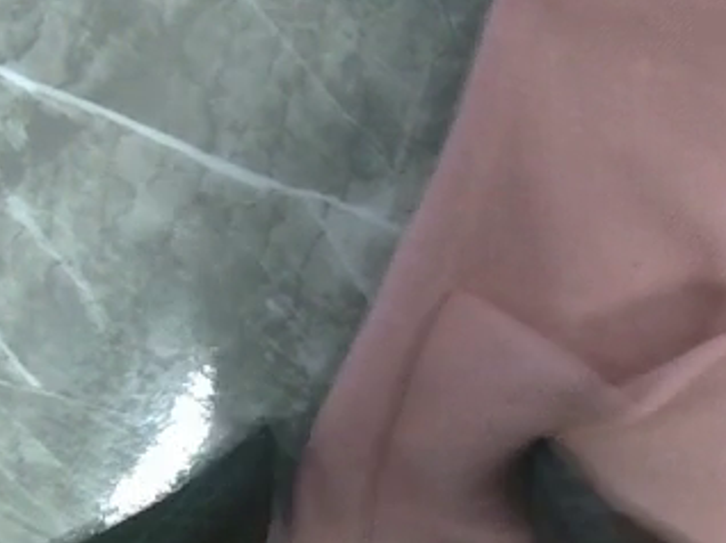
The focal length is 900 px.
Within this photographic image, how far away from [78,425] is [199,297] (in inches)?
1.21

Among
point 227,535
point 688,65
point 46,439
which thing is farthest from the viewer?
point 46,439

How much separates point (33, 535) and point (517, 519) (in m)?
0.084

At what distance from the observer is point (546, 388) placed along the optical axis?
13.9 cm

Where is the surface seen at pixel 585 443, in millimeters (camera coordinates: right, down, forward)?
(36, 28, 141)

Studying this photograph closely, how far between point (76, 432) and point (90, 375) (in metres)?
0.010

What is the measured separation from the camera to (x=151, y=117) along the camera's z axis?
14.6 centimetres

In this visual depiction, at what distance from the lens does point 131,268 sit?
0.150 meters

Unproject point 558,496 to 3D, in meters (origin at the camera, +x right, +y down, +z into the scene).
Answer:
(0.025, 0.028, 0.110)

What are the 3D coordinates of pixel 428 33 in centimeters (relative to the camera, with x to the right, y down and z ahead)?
(1.0, -3.7, 14.3)

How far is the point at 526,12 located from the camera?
135 mm

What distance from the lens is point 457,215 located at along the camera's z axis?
0.139 metres

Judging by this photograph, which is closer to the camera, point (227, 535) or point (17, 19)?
point (227, 535)

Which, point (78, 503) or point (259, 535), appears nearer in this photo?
point (259, 535)

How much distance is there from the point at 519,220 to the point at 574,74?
0.076ft

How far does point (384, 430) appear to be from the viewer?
0.143 meters

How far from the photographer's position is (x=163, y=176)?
0.483 ft

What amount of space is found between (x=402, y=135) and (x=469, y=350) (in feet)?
0.118

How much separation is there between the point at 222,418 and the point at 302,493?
1.9cm

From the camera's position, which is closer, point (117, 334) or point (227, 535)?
point (227, 535)

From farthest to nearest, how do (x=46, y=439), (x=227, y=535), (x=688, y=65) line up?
(x=46, y=439)
(x=688, y=65)
(x=227, y=535)

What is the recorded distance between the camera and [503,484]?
0.143m

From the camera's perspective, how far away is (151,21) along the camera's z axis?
144mm
